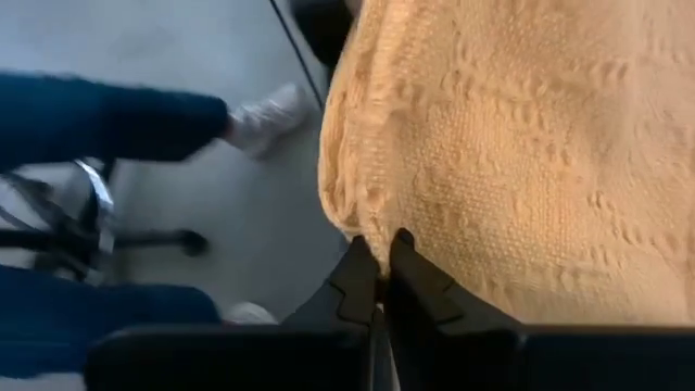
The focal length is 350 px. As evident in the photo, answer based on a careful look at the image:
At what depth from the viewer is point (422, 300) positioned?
68mm

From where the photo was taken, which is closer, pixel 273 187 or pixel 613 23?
pixel 613 23

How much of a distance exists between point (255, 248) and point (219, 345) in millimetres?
954

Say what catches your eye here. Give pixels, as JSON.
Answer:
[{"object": "light shoe", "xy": [266, 117]}]

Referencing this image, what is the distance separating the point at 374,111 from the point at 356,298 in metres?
0.06

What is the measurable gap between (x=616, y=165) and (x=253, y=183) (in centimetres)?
91.3

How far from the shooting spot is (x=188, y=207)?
1.02 meters

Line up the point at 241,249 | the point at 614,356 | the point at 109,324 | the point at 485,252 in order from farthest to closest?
the point at 241,249
the point at 109,324
the point at 485,252
the point at 614,356

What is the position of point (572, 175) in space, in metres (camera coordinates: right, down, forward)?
(0.096, -0.009, 0.147)

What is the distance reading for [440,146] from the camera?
13.3 centimetres

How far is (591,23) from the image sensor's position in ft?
0.50

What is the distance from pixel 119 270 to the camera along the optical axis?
1.02 meters

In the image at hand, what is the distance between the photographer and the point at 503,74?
0.481 ft

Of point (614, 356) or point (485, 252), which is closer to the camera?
point (614, 356)

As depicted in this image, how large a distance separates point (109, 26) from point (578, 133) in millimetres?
1465

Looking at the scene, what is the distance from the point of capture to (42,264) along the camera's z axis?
846mm

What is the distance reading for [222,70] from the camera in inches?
41.25

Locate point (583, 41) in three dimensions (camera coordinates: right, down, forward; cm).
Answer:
(10.4, -6.7, 15.1)
